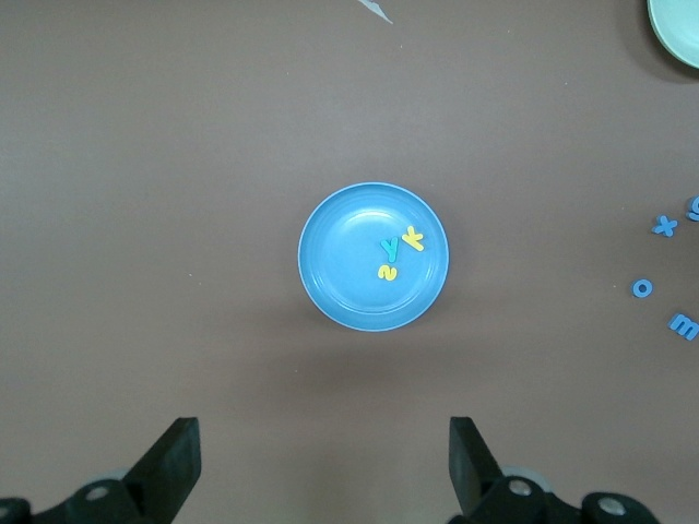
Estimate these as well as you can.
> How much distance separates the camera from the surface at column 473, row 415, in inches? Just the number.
23.9
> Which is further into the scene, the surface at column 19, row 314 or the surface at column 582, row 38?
surface at column 19, row 314
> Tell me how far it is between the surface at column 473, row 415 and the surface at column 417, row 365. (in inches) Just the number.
4.4
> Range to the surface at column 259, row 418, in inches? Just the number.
24.5
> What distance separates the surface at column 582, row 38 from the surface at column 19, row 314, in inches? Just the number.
34.0
